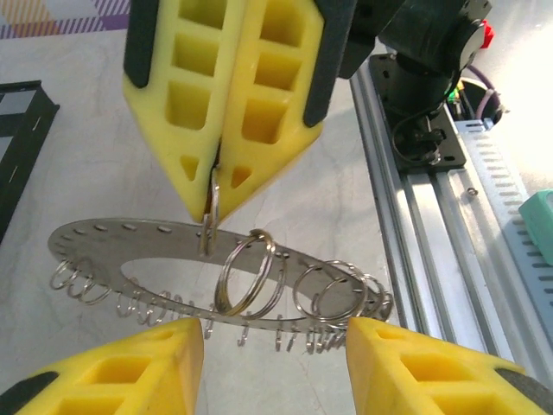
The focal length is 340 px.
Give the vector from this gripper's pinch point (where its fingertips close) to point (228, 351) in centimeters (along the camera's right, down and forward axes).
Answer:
(-3.6, 8.2, 18.6)

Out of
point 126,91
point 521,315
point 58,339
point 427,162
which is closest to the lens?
point 126,91

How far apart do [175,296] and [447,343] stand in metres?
0.265

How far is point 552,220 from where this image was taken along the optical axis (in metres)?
0.281

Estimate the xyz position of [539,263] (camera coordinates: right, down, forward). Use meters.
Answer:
(0.237, 0.048, 0.296)

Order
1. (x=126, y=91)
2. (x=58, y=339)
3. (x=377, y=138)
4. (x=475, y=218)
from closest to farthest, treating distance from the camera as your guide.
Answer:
(x=126, y=91) < (x=58, y=339) < (x=475, y=218) < (x=377, y=138)

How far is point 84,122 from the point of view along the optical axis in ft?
1.459

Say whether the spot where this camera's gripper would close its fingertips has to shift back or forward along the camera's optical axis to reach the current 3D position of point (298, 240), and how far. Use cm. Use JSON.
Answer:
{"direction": "forward", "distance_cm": 23.4}

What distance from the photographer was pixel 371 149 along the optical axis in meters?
0.386

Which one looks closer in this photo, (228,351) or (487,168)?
(228,351)

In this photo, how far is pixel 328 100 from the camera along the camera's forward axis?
86mm

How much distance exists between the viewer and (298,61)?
0.083 meters

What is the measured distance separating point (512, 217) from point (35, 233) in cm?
48.2

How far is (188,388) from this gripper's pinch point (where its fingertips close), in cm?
2.5

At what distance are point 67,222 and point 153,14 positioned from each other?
34.8cm

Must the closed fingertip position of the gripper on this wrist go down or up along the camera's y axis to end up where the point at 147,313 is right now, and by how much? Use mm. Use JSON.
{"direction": "down", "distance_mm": 58}

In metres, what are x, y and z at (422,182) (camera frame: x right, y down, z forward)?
(0.156, -0.027, 0.351)

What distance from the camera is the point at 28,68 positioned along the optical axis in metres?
0.524

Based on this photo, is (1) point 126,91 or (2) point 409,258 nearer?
(1) point 126,91

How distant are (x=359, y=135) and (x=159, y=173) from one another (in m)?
0.235

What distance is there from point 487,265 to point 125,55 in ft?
1.070

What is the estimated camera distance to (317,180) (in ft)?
1.193

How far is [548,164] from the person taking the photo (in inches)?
13.83

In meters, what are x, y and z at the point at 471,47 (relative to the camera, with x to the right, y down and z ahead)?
(0.177, -0.142, 0.297)

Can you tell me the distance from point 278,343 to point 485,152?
29.8 cm

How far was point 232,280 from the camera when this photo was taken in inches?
12.25

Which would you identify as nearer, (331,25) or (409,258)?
(331,25)
